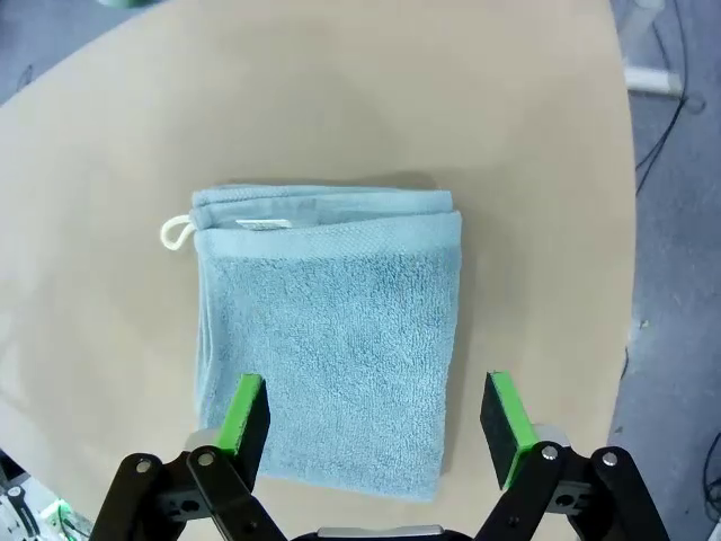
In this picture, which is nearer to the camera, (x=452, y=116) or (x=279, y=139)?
(x=452, y=116)

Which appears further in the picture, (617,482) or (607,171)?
(607,171)

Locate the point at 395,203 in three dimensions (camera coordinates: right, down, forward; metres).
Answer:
(0.018, -0.038, 0.211)

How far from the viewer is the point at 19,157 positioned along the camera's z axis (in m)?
0.36

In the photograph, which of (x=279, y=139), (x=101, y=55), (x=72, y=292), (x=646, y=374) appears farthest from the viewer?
(x=646, y=374)

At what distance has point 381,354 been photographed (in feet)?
0.74

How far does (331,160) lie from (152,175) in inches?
6.10

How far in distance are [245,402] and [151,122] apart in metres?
0.27

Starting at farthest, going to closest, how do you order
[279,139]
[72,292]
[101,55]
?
[72,292] > [101,55] > [279,139]

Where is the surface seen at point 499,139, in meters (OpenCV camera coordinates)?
(0.077, -0.078, 0.214)

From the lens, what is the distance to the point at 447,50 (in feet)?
0.70

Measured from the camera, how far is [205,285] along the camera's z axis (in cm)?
26.4

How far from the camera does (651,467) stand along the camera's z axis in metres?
0.92

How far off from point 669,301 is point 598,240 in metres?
0.97

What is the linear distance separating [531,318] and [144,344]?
302 mm

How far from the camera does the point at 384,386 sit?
0.749 ft

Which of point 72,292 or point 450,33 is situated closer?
point 450,33

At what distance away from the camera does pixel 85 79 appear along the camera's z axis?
31.0 cm

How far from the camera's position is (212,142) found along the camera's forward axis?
10.60 inches

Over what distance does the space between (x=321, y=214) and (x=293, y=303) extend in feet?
0.18

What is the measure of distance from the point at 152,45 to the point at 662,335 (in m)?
1.22

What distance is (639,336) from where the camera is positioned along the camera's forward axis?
2.963 feet

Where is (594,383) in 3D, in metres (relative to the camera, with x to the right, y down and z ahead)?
(0.140, 0.065, 0.215)
